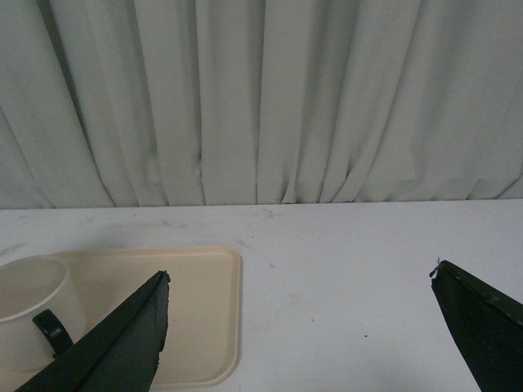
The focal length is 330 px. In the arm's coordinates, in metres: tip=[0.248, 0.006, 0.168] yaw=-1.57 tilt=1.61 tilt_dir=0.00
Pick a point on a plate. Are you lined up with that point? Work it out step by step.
Plate: pixel (188, 301)
Going straight down, the gripper lands: below the image
Gap right in the image: about -0.110 m
Gap up in the image: about 0.240 m
Image right, in the arm's axes = (cos(yaw), sin(yaw)) = (cos(-1.57), sin(-1.57)) = (0.001, -1.000)
Image up, in the arm's axes = (-sin(yaw), cos(yaw)) = (1.000, 0.001)
Move = gap right * image right + gap up * image up = -0.110 * (0.001, -1.000) + 0.240 * (1.000, 0.001) = (0.240, 0.110) m
Goal = tip + move = (0.248, 0.006) + (0.240, 0.110) = (0.488, 0.116) m
Distance to move = sqrt(0.240^2 + 0.110^2) = 0.264 m
Lined up (within 0.02 m)? 0.264 >= 0.02, so no
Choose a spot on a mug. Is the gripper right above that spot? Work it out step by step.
Mug: pixel (32, 295)
Going straight down, the gripper lands: below the image
Gap right in the image: about -0.290 m
Gap up in the image: about 0.214 m
Image right, in the arm's axes = (cos(yaw), sin(yaw)) = (cos(-1.57), sin(-1.57)) = (0.001, -1.000)
Image up, in the arm's axes = (-sin(yaw), cos(yaw)) = (1.000, 0.001)
Move = gap right * image right + gap up * image up = -0.290 * (0.001, -1.000) + 0.214 * (1.000, 0.001) = (0.214, 0.290) m
Goal = tip + move = (0.248, 0.006) + (0.214, 0.290) = (0.462, 0.296) m
Distance to move = sqrt(0.214^2 + 0.290^2) = 0.360 m
Lined up (within 0.02 m)? 0.360 >= 0.02, so no
